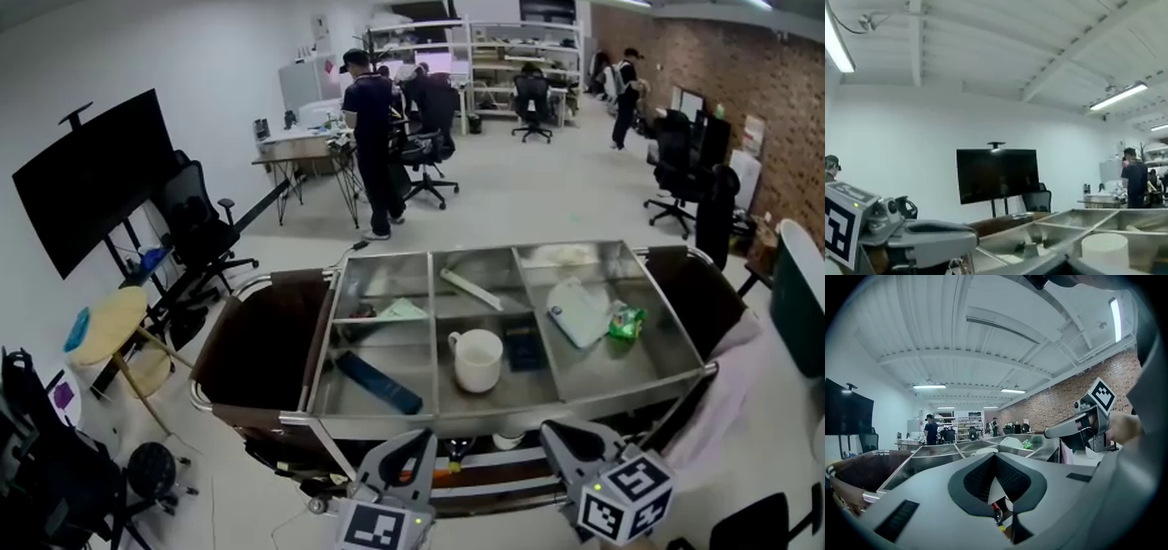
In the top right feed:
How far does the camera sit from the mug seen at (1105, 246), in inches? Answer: It's about 7.2 inches away.
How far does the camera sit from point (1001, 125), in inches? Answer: It's about 124.6 inches away.
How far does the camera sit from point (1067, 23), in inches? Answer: It's about 68.3 inches away.
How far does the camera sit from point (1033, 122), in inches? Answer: It's about 131.9 inches away.
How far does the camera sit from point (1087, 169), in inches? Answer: It's about 134.6 inches away.
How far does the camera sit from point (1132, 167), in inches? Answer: It's about 63.0 inches away.
